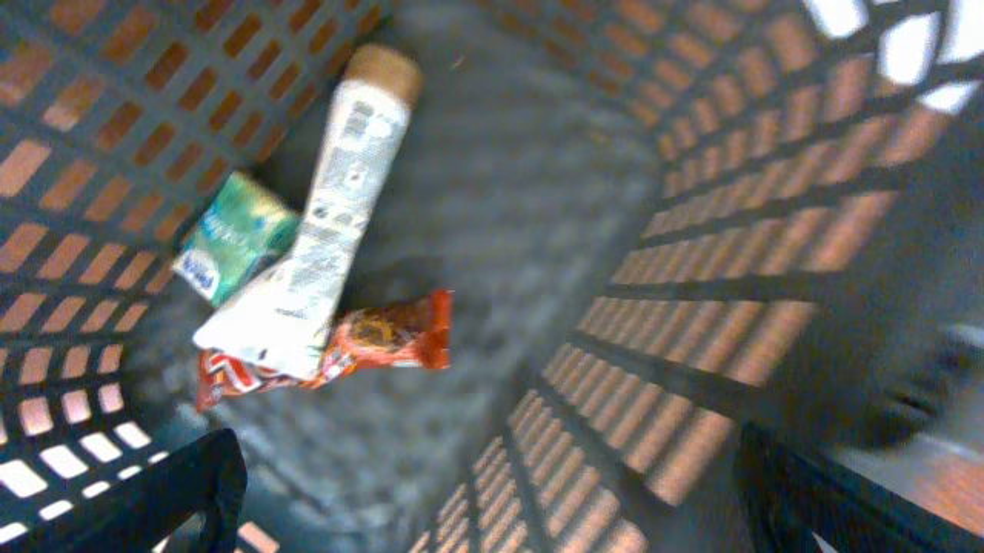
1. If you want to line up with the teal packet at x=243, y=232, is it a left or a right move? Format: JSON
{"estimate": "left"}
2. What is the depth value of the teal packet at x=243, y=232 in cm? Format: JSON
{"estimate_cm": 29.6}
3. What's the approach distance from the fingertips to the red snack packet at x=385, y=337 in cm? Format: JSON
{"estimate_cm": 18.7}
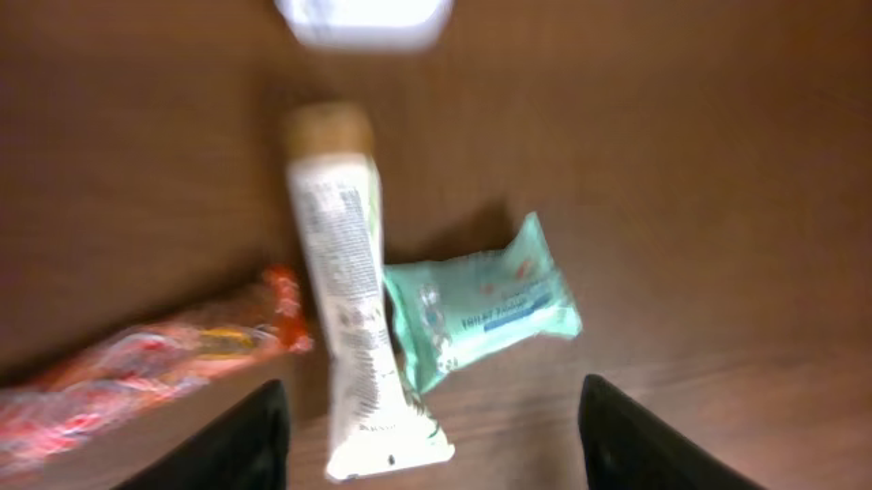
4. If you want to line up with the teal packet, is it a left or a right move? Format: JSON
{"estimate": "right"}
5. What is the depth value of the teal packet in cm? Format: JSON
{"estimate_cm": 28.8}
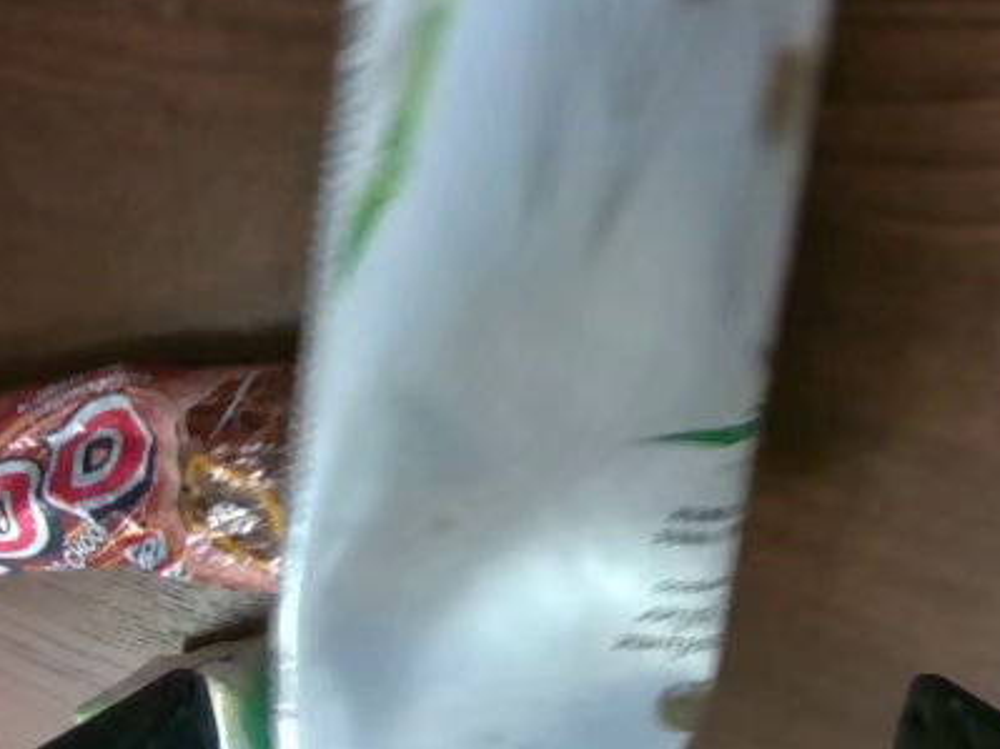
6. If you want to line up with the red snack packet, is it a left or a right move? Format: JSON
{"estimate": "left"}
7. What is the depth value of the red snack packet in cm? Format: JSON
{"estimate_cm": 16.4}
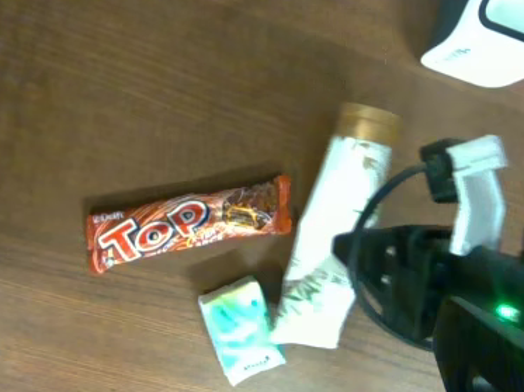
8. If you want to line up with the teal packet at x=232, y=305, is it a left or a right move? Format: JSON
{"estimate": "right"}
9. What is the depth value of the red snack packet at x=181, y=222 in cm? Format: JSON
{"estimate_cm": 38.3}
